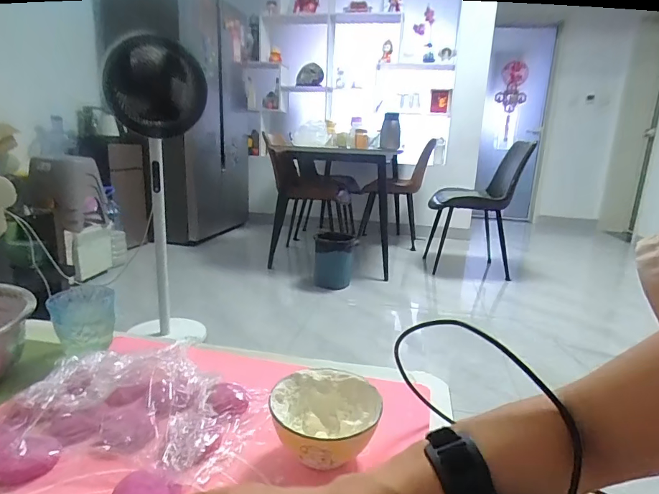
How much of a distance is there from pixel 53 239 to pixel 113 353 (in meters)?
1.37

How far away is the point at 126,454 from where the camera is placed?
41.8cm

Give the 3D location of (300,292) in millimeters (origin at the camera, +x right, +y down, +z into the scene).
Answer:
(-148, 233, 2108)

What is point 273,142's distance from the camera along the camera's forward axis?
7.752 ft

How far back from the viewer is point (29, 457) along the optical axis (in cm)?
39.9

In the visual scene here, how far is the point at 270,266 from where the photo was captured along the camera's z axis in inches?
103.27

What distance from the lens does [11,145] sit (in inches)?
77.84

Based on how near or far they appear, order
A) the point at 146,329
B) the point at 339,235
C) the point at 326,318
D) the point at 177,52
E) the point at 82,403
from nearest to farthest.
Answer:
the point at 82,403 < the point at 177,52 < the point at 146,329 < the point at 326,318 < the point at 339,235

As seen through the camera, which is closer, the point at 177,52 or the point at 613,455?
the point at 613,455

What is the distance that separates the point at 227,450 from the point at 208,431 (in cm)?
3.0

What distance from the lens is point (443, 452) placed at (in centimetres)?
29.8

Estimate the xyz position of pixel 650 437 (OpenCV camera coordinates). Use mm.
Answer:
(209, 125, 270)

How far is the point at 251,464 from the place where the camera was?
0.42 m

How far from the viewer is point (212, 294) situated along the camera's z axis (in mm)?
1909

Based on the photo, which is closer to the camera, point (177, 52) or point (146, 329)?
point (177, 52)

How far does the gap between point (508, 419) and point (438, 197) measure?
2.40 m

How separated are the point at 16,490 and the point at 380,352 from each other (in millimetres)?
1347

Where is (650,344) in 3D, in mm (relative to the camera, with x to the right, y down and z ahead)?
(218, 66, 280)

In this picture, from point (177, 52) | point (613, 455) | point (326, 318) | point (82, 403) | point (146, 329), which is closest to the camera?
point (613, 455)

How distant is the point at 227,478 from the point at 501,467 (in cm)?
25.5

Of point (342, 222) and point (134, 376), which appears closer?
point (134, 376)

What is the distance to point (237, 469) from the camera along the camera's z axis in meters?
0.41

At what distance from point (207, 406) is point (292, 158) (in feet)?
6.48
